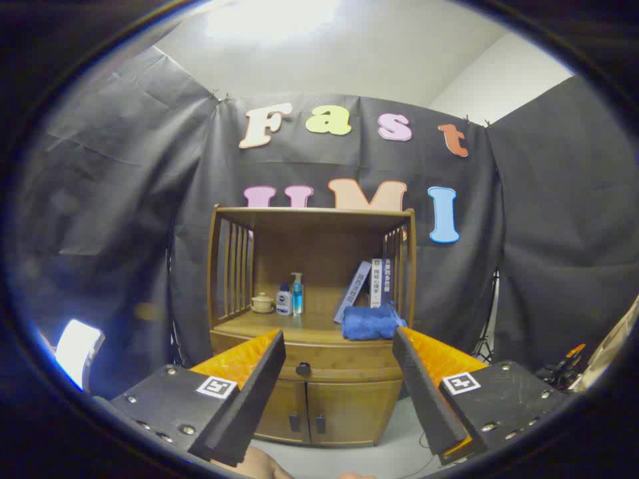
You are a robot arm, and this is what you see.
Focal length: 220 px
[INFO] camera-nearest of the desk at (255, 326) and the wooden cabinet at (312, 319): The desk.
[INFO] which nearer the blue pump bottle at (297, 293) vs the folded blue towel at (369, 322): The folded blue towel.
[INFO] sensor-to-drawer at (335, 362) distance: 47.0 centimeters.
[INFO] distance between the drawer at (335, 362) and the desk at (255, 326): 27.4 centimeters.
